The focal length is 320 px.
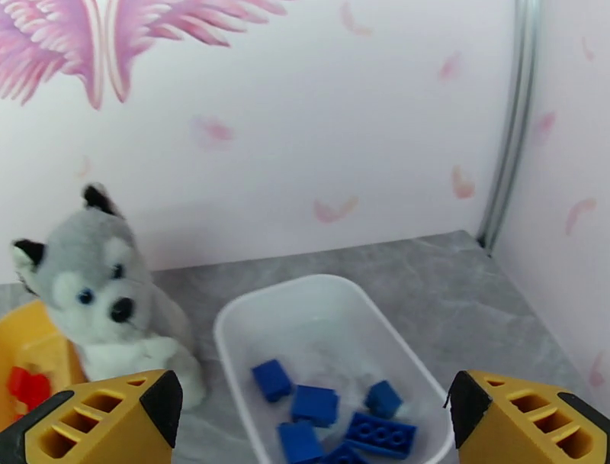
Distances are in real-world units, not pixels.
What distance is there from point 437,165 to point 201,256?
386 millimetres

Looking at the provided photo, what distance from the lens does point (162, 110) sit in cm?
34.2

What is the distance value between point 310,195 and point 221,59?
0.22m

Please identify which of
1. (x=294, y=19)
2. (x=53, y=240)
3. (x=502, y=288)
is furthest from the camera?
(x=502, y=288)

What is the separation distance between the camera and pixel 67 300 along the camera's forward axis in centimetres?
17.1

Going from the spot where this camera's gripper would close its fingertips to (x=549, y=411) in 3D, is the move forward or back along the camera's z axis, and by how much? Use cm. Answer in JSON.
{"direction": "back", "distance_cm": 3.4}

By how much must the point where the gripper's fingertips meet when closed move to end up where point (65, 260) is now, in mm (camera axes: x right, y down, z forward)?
(-175, -30, 80)

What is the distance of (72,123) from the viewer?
312 mm

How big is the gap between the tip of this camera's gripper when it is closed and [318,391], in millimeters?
212

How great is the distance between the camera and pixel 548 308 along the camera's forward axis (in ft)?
1.28

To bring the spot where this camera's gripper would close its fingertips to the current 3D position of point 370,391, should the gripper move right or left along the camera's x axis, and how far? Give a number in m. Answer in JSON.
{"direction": "right", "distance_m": 0.052}

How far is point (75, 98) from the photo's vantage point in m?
0.30

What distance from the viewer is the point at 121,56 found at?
288mm

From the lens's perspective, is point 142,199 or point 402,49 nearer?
point 402,49

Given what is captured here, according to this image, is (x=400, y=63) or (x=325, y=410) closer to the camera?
(x=325, y=410)

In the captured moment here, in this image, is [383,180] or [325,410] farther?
[383,180]

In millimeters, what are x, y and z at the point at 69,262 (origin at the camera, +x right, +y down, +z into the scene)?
(-168, 20, 171)

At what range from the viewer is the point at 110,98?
0.31m

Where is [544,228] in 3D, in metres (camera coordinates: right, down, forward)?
(0.359, -0.008, 0.400)

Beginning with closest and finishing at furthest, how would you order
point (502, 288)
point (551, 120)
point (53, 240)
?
point (53, 240), point (551, 120), point (502, 288)

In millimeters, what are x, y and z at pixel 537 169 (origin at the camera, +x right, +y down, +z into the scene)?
(348, -101, 398)

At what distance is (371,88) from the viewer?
379 mm

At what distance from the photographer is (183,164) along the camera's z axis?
1.269 feet

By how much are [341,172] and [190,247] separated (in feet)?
0.81

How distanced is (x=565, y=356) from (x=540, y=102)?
14.57 inches

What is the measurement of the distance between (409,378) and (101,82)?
1.590ft

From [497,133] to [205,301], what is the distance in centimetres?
51.9
